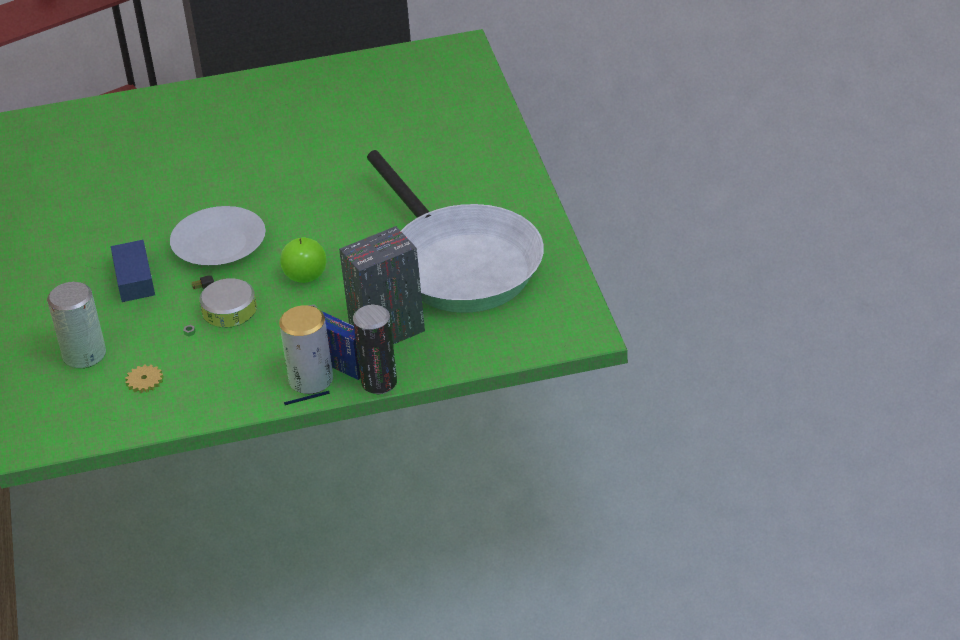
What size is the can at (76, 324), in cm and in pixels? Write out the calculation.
Real size ≈ 13.2 cm
Edges: (66, 283), (87, 367)
Size in the image = √((87 - 66)² + (367 - 283)²) = 87 px
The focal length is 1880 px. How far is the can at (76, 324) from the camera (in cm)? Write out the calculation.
Depth = focal length × real size / size in the image = 1880 × 13.2 / 87 = 285.2 cm
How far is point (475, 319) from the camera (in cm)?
287.6
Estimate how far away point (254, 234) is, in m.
3.049
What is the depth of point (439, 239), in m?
3.022
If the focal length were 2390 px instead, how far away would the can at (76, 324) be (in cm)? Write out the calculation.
Depth = focal length × real size / size in the image = 2390 × 13.2 / 87 = 362.6 cm
